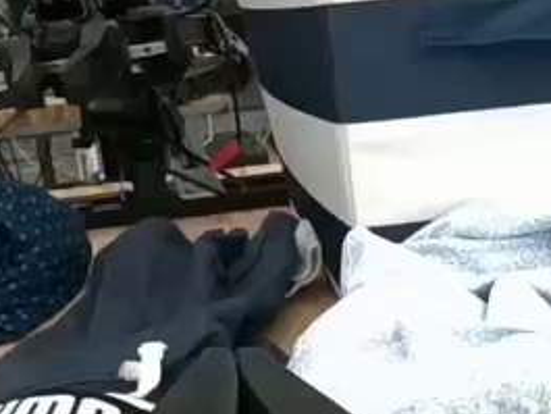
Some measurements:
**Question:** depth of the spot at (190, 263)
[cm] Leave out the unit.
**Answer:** 53.0

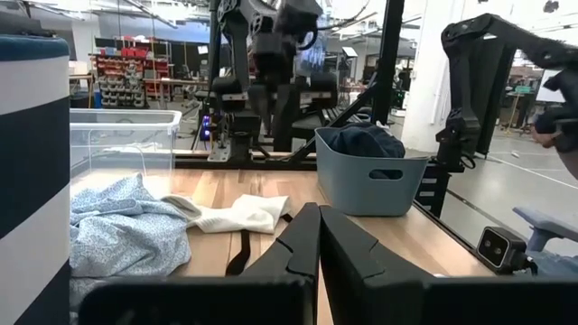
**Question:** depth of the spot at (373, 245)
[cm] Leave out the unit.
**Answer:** 7.2

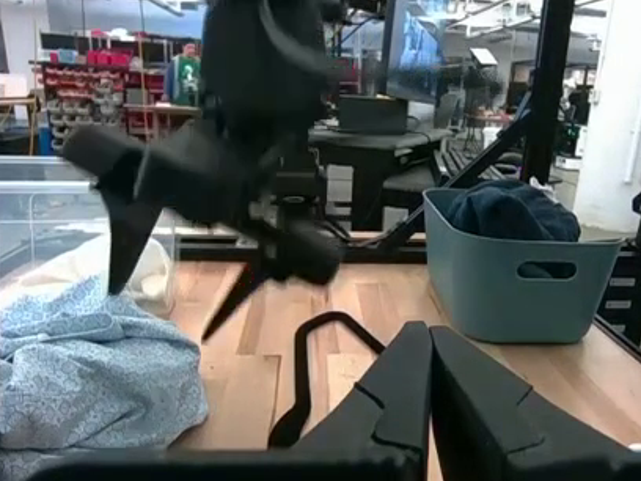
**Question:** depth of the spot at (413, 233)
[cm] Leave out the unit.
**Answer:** 85.5

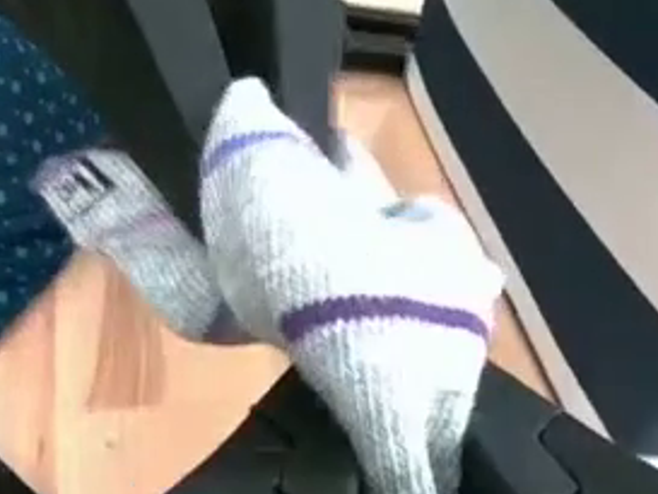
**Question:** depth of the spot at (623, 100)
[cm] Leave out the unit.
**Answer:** 29.1

